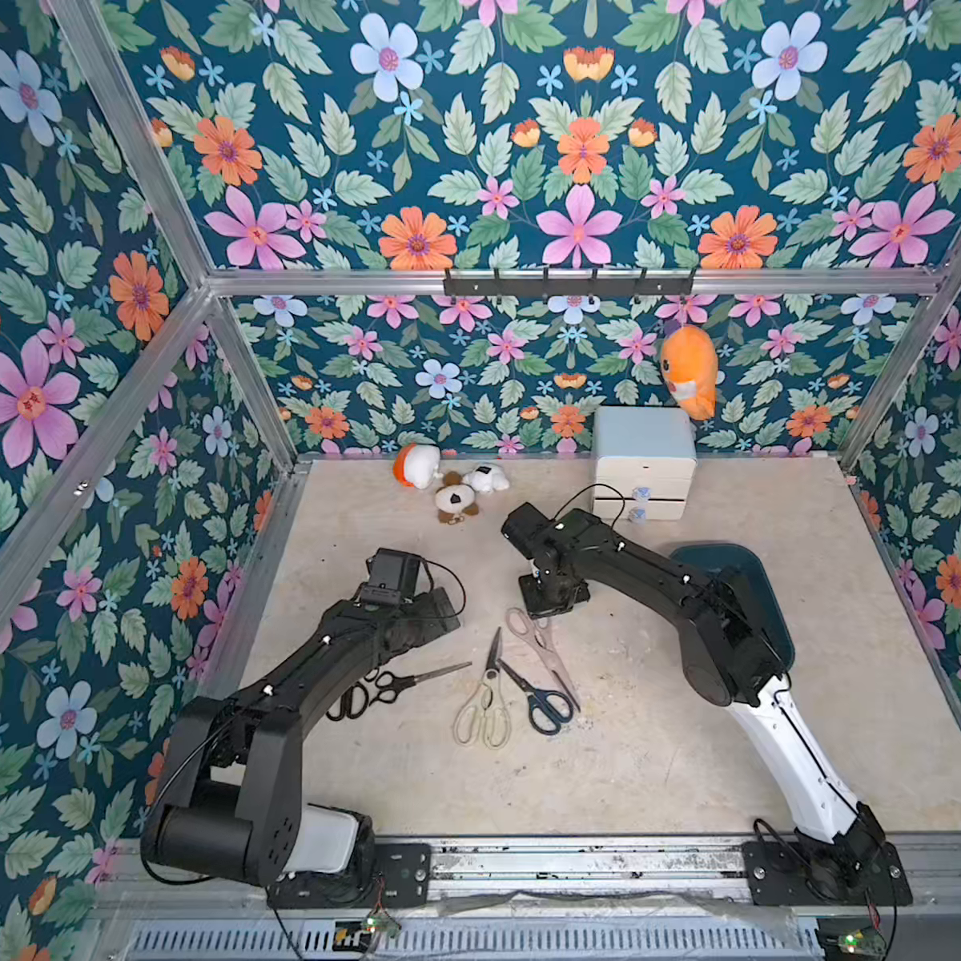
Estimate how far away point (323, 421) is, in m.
1.202
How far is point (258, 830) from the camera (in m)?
0.424
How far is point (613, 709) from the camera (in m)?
0.895
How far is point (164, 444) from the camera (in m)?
0.893
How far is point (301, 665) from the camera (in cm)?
53.8
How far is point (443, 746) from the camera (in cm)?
86.0
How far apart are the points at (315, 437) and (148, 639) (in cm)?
52.3
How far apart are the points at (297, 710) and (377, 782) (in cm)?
41.5
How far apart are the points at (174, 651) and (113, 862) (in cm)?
28.1
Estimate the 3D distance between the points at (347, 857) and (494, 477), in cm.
68.5
